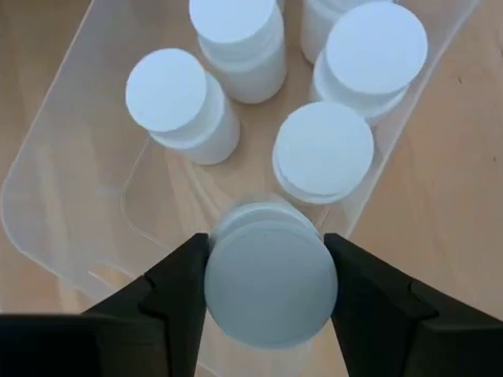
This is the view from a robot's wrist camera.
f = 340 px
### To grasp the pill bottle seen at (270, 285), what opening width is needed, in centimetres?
3 cm

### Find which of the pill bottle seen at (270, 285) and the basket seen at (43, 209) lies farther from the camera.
The basket

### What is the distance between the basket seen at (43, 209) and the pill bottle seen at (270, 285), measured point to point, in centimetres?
19 cm

